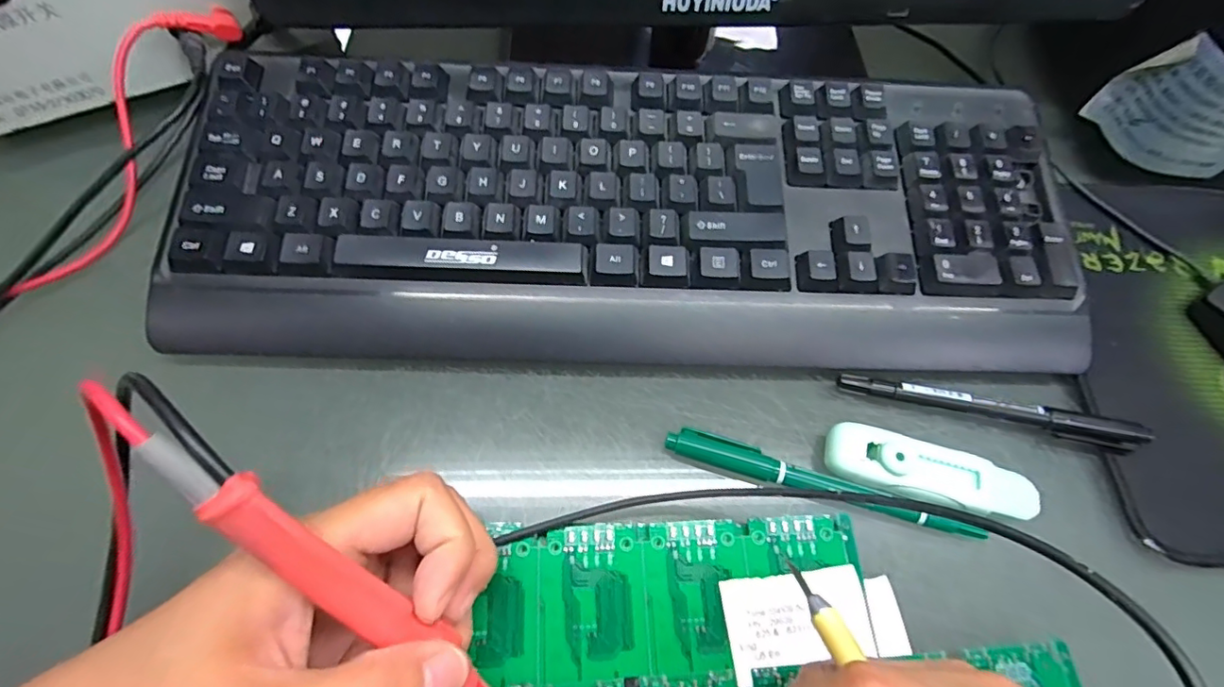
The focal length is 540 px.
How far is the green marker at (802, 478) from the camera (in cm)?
23.5
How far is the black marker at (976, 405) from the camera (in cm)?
25.6
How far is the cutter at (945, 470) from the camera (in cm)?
23.7
